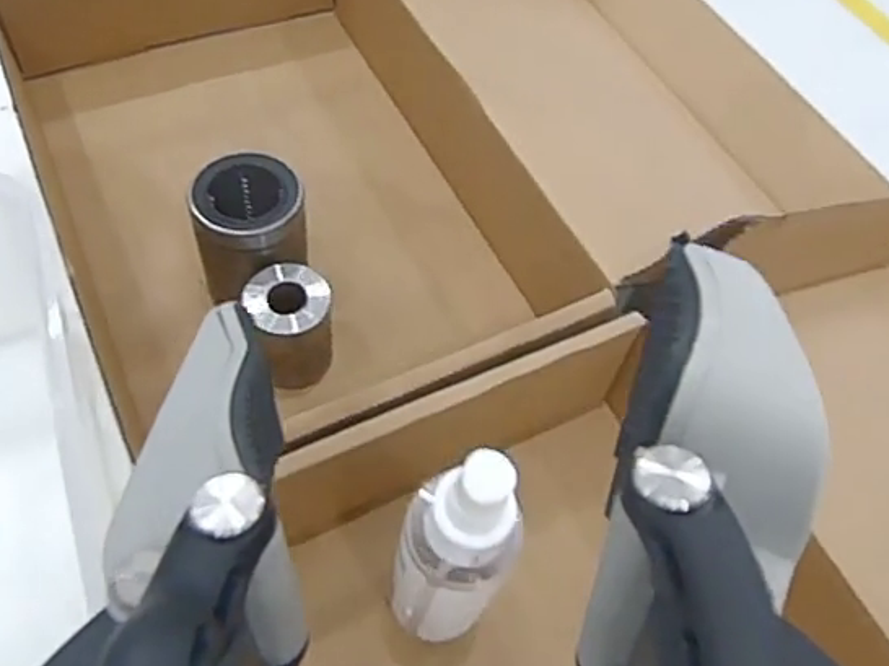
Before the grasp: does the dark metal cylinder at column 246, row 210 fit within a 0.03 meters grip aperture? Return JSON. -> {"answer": false}
